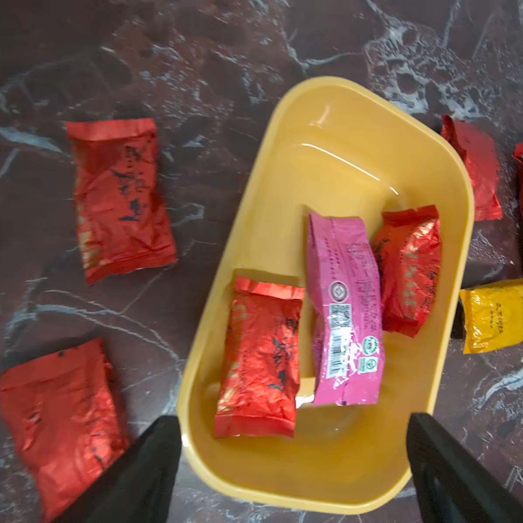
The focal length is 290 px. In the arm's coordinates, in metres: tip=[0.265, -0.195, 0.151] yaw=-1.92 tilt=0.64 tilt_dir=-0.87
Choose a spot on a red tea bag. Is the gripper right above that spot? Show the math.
Red tea bag: at (126, 240)
Where the gripper would land: (238, 354)
Gap right in the image ≈ -0.068 m
Gap up in the image ≈ 0.068 m
Image right, in the arm's axes = (cos(yaw), sin(yaw)) = (cos(-1.92), sin(-1.92)) = (-0.342, -0.940)
Image up, in the arm's axes = (-sin(yaw), cos(yaw)) = (0.940, -0.342)
Move = gap right × image right + gap up × image up = -0.068 × (-0.342, -0.940) + 0.068 × (0.940, -0.342) = (0.087, 0.041) m
New position = tip + move = (0.265, -0.195) + (0.087, 0.041) = (0.352, -0.154) m
Length of the move = √(0.087² + 0.041²) = 0.096 m
Lined up (within 0.02 m)? 0.096 ≥ 0.02, so no
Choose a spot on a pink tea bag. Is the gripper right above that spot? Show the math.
Pink tea bag: at (344, 287)
Where the gripper would land: (238, 354)
Gap right in the image ≈ 0.075 m
Gap up in the image ≈ 0.040 m
Image right, in the arm's axes = (cos(yaw), sin(yaw)) = (cos(-1.92), sin(-1.92)) = (-0.342, -0.940)
Image up, in the arm's axes = (-sin(yaw), cos(yaw)) = (0.940, -0.342)
Move = gap right × image right + gap up × image up = 0.075 × (-0.342, -0.940) + 0.040 × (0.940, -0.342) = (0.012, -0.084) m
New position = tip + move = (0.265, -0.195) + (0.012, -0.084) = (0.277, -0.279) m
Length of the move = √(0.012² + (-0.084)²) = 0.085 m
Lined up (within 0.02 m)? 0.085 ≥ 0.02, so no
